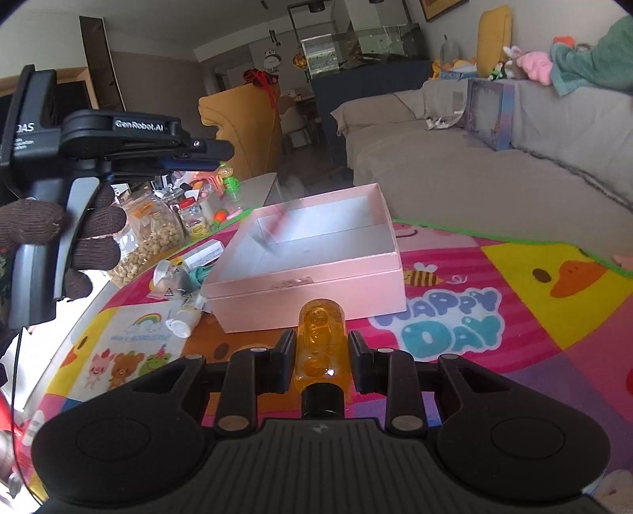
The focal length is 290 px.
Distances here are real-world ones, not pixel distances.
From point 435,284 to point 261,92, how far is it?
2014 mm

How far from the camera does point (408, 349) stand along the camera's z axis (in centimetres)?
24.4

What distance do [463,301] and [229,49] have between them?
5964 millimetres

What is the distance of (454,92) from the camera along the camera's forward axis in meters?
1.318

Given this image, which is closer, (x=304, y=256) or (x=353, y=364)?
(x=353, y=364)

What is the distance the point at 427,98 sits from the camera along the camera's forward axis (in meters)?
1.686

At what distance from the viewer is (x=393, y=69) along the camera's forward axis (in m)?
1.858

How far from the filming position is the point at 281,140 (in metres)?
2.363

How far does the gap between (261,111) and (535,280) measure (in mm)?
2059

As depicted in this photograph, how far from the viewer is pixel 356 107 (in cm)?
188.8

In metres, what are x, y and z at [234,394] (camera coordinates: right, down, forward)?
(-0.022, 0.032, 0.066)

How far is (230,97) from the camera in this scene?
67.79 inches

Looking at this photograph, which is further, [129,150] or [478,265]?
[478,265]

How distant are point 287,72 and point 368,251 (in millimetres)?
5635

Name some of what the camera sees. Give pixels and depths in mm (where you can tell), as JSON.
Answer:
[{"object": "small white-capped bottle", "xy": [184, 320], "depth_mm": 318}, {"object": "colourful play mat", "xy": [514, 297], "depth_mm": 275}, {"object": "grey sofa", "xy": [475, 166], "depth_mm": 755}, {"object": "amber see-through bottle", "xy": [321, 336]}, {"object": "yellow chair", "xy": [237, 119], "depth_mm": 1827}, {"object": "open pink box", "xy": [317, 277], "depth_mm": 268}]

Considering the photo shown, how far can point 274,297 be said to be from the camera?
11.24 inches

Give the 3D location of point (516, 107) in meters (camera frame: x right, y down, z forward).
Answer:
(0.737, -0.597, 0.803)

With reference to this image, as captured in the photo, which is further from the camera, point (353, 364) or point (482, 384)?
point (353, 364)
